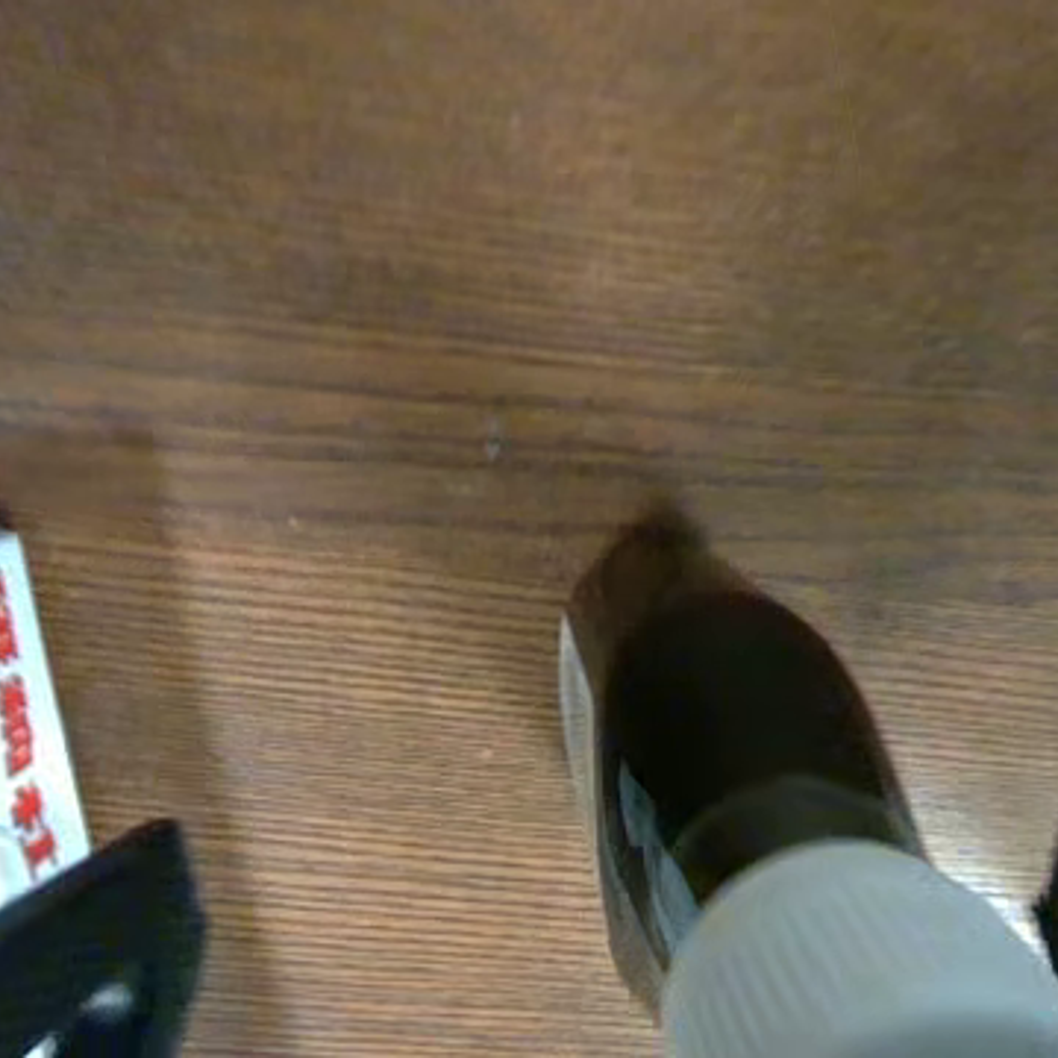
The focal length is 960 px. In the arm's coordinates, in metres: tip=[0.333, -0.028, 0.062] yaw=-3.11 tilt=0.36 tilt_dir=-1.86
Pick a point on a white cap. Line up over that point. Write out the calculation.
White cap: pixel (871, 965)
Going straight down, the gripper lands at: (623, 869)
Error right in the picture ~ 0.011 m
Error up in the picture ~ 0.010 m (as if seen from straight overhead; perspective puts the point's pixel below the landing spot)
Picture right, in the arm's axes = (cos(yaw), sin(yaw)) = (cos(-3.11), sin(-3.11)) = (-1.000, -0.032)
Picture up, in the arm's axes = (-sin(yaw), cos(yaw)) = (0.032, -1.000)
Move = error right * picture right + error up * picture up = 0.011 * (-1.000, -0.032) + 0.010 * (0.032, -1.000) = (-0.011, -0.010) m
Goal = tip + move = (0.333, -0.028) + (-0.011, -0.010) = (0.322, -0.038) m
Length of the move = sqrt((-0.011)**2 + (-0.010)**2) = 0.015 m
Lined up before the move (within 0.02 m)? 0.015 < 0.02, so yes
